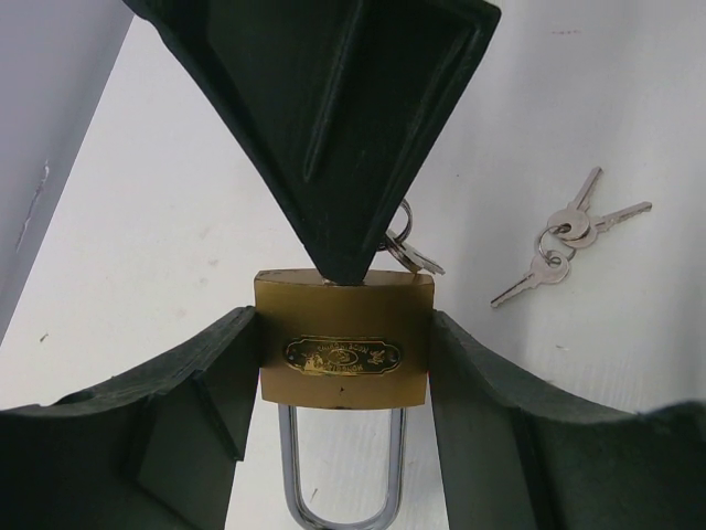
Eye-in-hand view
Guess how far the surface at (616, 263) is from the lens. Answer in meters.
=> 0.208 m
Is the surface at (375, 75) nearer the camera than the padlock near (344, 320) is? (yes/no)
=> Yes
How far away from the viewer does the surface at (44, 347) sit, in meters?
=> 0.402 m
Which object lies further away from the lens, the surface at (270, 338) or the surface at (527, 123)?
=> The surface at (527, 123)
Could you work out the distance between the padlock near (344, 320) and the key near (410, 256), in meters?
=> 0.032 m
